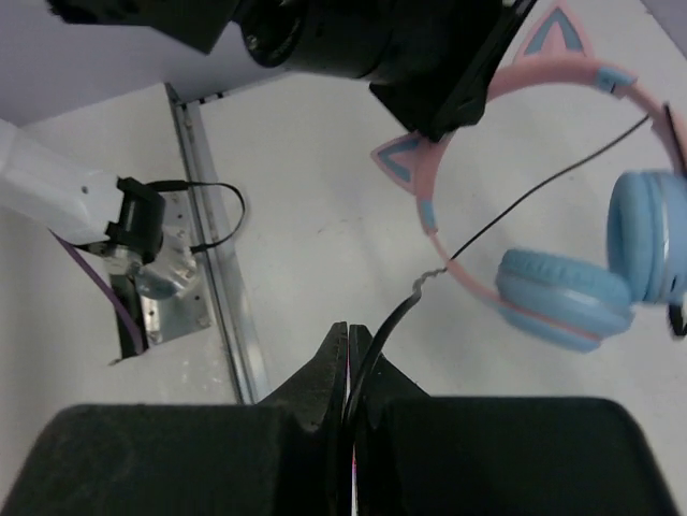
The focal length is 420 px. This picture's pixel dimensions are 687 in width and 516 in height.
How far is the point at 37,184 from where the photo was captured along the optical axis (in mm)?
329

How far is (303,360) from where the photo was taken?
1.654 ft

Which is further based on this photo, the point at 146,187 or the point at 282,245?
the point at 282,245

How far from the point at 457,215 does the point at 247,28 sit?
42.2 cm

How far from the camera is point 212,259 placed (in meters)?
0.550

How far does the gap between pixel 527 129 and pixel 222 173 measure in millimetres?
431

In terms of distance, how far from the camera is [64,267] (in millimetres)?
559

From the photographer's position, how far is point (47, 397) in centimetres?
50.5

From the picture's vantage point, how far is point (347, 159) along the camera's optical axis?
588 millimetres

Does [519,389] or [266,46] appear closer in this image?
[266,46]

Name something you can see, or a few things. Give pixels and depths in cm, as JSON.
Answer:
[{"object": "headband", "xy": [601, 81], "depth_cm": 28.2}]

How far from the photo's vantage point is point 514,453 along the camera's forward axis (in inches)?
1.23

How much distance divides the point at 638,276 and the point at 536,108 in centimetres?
42.0

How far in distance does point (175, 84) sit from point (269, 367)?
0.461 m

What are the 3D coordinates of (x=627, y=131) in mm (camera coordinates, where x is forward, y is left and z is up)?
(571, -381, 177)

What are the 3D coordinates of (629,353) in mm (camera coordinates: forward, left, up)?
(481, -323, -106)

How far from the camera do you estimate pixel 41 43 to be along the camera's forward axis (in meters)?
0.536

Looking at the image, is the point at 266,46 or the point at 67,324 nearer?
the point at 266,46
